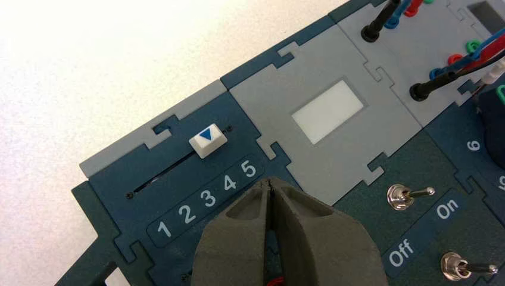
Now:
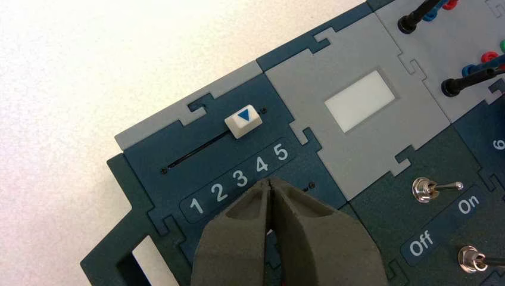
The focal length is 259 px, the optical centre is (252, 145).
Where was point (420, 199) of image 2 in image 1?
[396, 207]
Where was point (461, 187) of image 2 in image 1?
[432, 192]
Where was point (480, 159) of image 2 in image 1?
[456, 162]
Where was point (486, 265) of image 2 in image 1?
[469, 272]
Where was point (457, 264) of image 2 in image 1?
[440, 273]
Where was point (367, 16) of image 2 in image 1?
[329, 28]
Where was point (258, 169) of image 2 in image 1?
[226, 188]
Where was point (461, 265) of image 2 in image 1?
[445, 273]
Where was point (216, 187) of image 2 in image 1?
[183, 209]
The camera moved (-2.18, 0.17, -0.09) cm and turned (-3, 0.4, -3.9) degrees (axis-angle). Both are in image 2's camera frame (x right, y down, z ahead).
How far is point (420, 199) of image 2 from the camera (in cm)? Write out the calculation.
Same point in image 1: (396, 207)
Lens distortion: small
With the camera's turn undone = (396, 207) rotated by (3, -0.4, 3.9) degrees = (388, 202)
Parallax in x = 388 - 420 = -32 px
Pixels from centre = 388 - 252 = 136 px
Depth = (focal length · move right - pixels from centre · move ahead) / parallax = (259 · (-2.18) - 136 · (-0.09)) / (-32) = (-564.62 - (-12.24)) / (-32) = -552.38 / (-32) = 17.3 cm
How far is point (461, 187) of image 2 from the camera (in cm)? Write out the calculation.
Same point in image 1: (432, 192)
Lens distortion: small
With the camera's turn undone = (432, 192) rotated by (3, -0.4, 3.9) degrees = (425, 190)
Parallax in x = 425 - 461 = -36 px
Pixels from centre = 425 - 252 = 173 px
Depth = (focal length · move right - pixels from centre · move ahead) / parallax = (259 · (-2.18) - 173 · (-0.09)) / (-36) = (-564.62 - (-15.57)) / (-36) = -549.05 / (-36) = 15.3 cm
